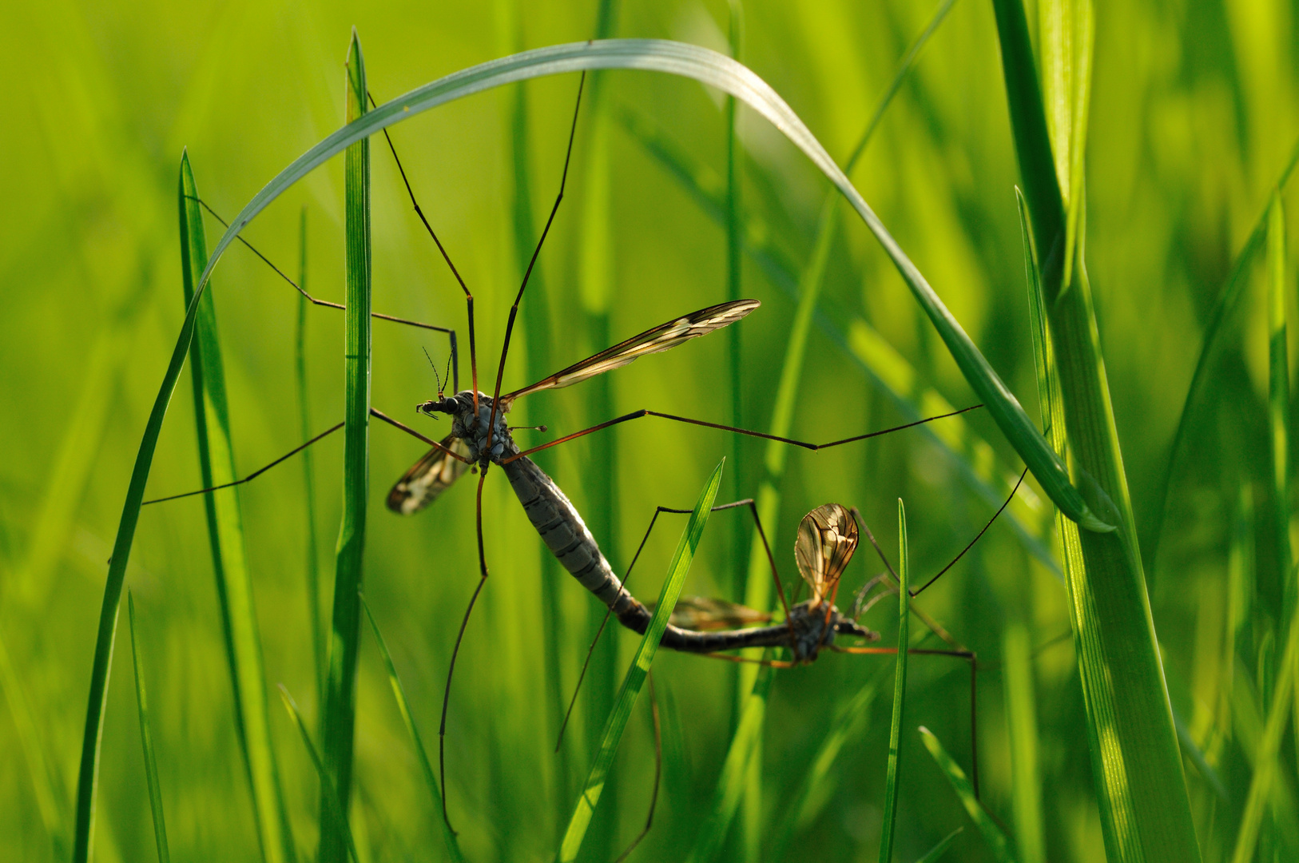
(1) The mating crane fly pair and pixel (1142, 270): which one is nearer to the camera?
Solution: The mating crane fly pair.
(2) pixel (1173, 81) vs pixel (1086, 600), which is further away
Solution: Pixel (1173, 81).
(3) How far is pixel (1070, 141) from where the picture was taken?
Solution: About 42 mm.
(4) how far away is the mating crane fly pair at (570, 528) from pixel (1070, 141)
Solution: About 36 mm.
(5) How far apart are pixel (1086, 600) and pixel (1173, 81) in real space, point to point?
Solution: About 59 mm.
